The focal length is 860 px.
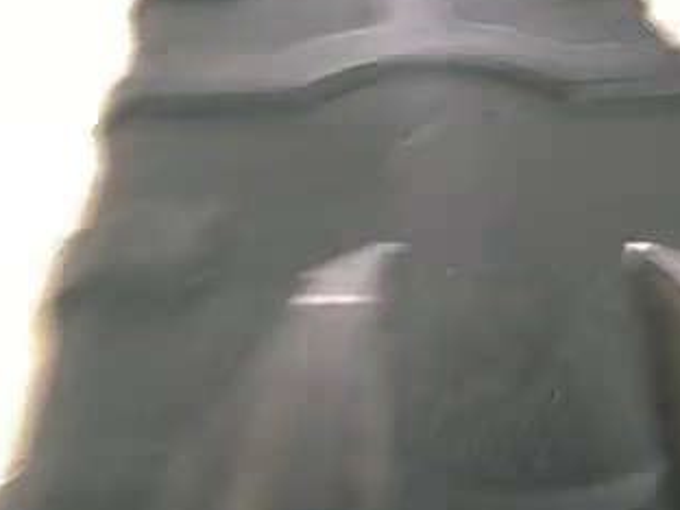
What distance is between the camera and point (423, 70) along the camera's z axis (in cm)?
23.4

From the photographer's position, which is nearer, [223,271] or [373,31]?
[223,271]

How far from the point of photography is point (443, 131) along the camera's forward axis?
216mm

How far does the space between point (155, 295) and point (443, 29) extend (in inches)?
4.56

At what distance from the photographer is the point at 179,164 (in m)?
0.22

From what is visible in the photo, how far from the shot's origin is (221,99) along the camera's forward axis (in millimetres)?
232

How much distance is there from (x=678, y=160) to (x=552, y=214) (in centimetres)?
4.1

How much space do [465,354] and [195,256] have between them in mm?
65

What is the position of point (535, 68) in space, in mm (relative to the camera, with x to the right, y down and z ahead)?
(54, -52, 234)

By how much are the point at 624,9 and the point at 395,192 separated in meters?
0.12

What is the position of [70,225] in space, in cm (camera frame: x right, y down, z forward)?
(-5.8, -0.7, 19.5)

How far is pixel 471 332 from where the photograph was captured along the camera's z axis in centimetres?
17.5

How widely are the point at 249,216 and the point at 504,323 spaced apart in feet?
0.21

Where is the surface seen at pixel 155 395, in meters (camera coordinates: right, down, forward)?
(-0.035, 0.027, 0.173)

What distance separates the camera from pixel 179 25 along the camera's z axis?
10.25 inches

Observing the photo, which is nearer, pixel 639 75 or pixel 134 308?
pixel 134 308

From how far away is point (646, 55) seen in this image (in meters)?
0.24

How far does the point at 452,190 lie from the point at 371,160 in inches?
0.88

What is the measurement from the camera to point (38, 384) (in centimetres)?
16.8

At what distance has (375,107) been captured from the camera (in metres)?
0.22
